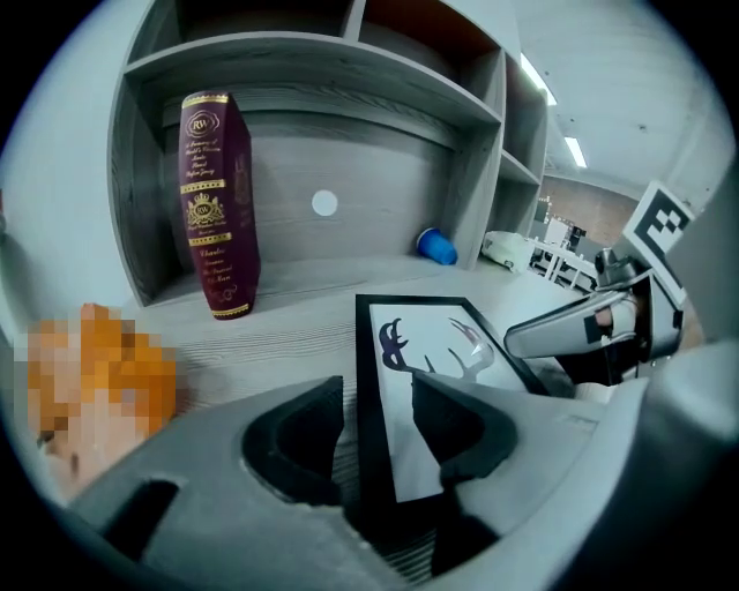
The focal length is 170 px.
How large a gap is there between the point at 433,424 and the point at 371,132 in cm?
41.7

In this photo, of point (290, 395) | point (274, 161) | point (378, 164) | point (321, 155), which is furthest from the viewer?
point (378, 164)

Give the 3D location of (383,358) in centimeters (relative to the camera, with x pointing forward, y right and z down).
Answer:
(13.2, 0.8, 5.1)

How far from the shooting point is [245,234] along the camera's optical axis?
178mm

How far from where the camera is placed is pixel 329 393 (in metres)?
0.07

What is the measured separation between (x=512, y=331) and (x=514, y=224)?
50.9cm

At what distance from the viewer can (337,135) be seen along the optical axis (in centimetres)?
24.6

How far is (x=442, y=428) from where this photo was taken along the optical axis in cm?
6.1

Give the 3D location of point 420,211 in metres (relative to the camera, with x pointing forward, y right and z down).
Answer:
(0.387, 0.113, -0.196)

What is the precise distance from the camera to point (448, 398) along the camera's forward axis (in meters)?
0.06

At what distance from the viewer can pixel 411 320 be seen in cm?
17.9

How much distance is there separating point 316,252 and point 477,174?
0.38 meters

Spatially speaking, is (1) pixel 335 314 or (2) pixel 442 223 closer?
(1) pixel 335 314

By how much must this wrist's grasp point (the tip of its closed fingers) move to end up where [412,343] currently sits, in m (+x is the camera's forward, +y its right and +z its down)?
(0.040, 0.027, -0.009)

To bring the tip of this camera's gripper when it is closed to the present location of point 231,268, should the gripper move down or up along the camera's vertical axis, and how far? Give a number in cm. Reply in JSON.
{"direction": "up", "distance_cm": 7.8}

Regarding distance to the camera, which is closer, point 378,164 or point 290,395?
point 290,395

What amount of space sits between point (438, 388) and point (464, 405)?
1.8 centimetres

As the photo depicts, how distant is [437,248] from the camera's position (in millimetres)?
373

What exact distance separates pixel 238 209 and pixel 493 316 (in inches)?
13.38

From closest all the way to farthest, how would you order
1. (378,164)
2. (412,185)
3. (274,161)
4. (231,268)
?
(231,268) → (274,161) → (378,164) → (412,185)

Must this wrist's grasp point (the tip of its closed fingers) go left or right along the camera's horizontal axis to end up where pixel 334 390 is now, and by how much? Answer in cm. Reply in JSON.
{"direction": "left", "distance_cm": 2.7}

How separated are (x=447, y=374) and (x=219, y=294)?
0.723ft

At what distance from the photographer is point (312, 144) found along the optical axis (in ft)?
0.79

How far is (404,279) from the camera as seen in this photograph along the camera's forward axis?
0.945 ft

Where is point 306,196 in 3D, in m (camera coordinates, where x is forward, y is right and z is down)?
(0.282, -0.122, -0.177)

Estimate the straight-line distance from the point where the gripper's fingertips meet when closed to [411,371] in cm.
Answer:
2.5

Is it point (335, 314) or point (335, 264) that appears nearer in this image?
point (335, 314)
